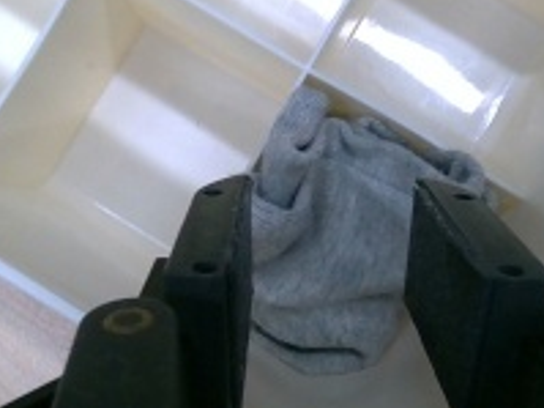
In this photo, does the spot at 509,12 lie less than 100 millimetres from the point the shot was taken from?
No
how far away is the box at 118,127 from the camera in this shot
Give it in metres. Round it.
0.19 metres
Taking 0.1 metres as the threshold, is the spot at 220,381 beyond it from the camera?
No
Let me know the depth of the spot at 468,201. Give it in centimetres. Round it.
9 centimetres
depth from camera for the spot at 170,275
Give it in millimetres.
73 millimetres
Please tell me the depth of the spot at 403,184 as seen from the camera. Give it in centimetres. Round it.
13 centimetres
